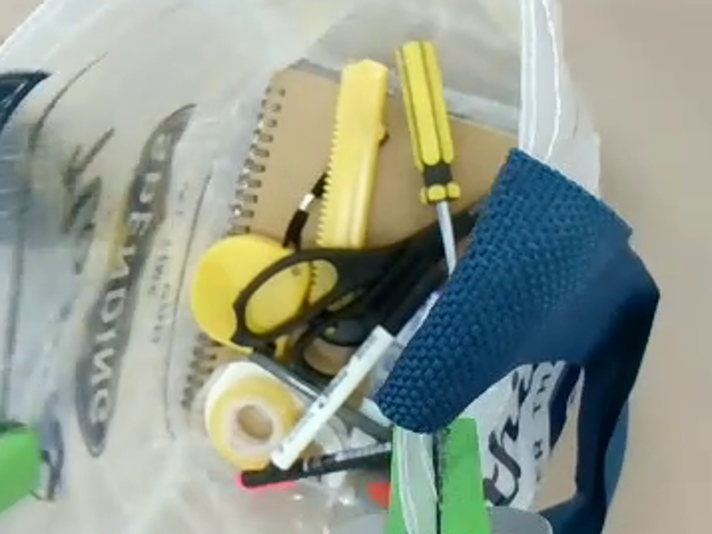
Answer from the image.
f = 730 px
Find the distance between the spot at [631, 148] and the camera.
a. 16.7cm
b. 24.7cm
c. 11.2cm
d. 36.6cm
d
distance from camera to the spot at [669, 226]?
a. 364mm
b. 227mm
a
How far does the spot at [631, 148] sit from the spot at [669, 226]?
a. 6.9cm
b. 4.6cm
b
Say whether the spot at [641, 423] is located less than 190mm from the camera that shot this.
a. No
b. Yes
a
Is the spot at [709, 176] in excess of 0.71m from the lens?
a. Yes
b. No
b
